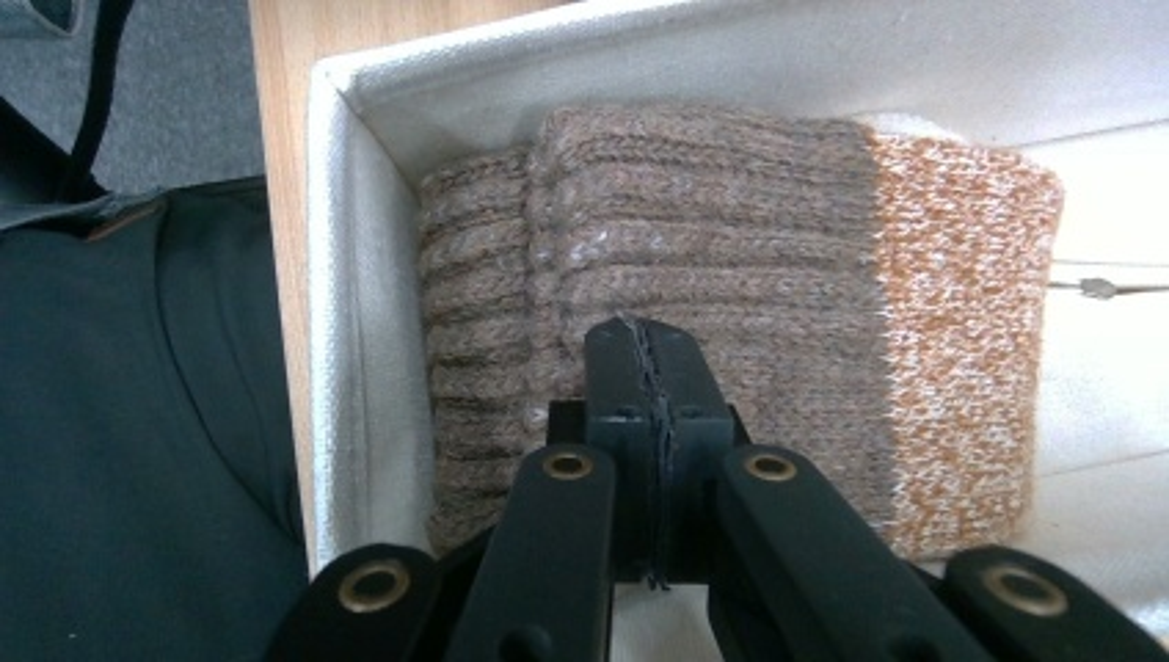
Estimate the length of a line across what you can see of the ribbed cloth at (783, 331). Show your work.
Actual size ~ 12.9 cm
Endpoints: (427, 325), (1036, 336)
Size in pixels = sqrt((1036 - 427)**2 + (336 - 325)**2) = 609 px
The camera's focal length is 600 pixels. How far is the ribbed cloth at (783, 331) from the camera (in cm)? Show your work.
Depth = focal length * actual size / size in pixels = 600 * 12.9 / 609 = 12.7 cm
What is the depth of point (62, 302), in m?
0.25
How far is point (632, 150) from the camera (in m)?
0.12
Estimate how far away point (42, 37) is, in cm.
19.3
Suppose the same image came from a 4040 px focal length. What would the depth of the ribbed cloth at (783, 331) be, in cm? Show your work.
Depth = focal length * actual size / size in pixels = 4040 * 12.9 / 609 = 85.6 cm
